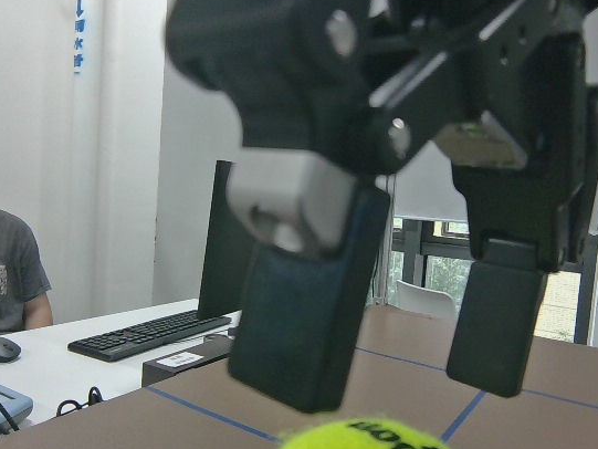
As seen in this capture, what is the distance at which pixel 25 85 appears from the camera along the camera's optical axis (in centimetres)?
235.3

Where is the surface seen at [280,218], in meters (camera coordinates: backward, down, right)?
(-0.084, -0.001, -0.003)

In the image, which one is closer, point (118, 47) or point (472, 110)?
point (472, 110)

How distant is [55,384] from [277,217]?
1053mm

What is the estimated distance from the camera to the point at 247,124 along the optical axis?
84mm

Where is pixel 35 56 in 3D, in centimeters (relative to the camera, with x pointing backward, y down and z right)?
(-237.6, -76.2, -119.6)

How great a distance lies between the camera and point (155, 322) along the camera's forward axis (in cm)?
140.5

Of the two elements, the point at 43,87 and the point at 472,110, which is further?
the point at 43,87

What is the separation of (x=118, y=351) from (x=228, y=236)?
0.378 metres

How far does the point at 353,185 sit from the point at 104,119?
2610mm

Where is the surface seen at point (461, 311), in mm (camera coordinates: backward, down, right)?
(-164, 28, 52)

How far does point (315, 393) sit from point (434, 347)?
99.6cm

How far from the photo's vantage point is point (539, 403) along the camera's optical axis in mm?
775

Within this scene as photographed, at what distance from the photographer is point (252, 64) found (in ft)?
0.246

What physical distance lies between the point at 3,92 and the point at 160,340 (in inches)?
64.46

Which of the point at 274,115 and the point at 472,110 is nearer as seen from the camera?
the point at 274,115

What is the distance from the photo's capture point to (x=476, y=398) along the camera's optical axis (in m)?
0.780

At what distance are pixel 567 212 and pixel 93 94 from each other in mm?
2561

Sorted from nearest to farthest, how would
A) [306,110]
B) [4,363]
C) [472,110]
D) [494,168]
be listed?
1. [306,110]
2. [472,110]
3. [494,168]
4. [4,363]

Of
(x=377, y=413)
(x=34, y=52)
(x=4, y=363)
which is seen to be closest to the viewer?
(x=377, y=413)

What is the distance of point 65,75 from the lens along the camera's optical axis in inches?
96.87

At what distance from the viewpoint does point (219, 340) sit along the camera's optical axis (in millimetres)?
1111

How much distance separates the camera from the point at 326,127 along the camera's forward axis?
0.258ft
